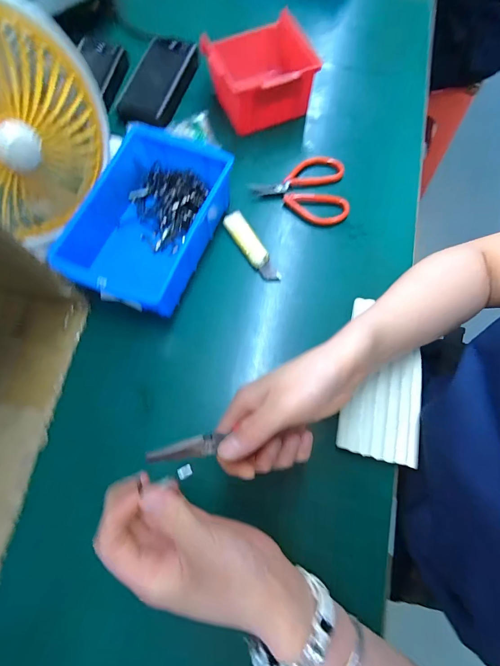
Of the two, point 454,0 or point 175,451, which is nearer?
point 175,451

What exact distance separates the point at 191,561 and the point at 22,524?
0.221 m

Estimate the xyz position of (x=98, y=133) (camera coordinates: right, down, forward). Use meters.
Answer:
(-0.171, -0.225, 0.353)

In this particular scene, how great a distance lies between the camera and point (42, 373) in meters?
0.346

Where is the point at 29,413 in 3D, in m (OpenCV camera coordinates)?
(-0.235, 0.086, 0.333)

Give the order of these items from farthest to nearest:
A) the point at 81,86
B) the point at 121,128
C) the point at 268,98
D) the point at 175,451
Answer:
the point at 121,128 > the point at 268,98 > the point at 81,86 > the point at 175,451

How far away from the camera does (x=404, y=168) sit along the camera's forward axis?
475 mm

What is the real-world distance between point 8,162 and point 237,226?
232 mm

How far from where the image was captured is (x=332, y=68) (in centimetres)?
48.5

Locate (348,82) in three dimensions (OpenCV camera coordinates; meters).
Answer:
(0.148, -0.379, 0.471)

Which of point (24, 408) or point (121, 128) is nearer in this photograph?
point (24, 408)

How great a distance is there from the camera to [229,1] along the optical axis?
652mm

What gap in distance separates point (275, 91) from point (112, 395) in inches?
16.65

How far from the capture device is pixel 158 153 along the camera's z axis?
1.258ft

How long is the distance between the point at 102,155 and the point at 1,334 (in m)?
0.240

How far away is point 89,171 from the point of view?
36.9 centimetres

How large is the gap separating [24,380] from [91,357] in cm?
7.3

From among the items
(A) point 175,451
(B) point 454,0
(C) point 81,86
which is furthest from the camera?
(B) point 454,0

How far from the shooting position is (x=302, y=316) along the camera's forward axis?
36.9cm

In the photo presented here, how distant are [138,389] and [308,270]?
247 millimetres

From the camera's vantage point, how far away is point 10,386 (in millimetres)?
338

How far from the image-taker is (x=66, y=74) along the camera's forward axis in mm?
297

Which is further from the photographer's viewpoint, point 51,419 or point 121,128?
point 121,128
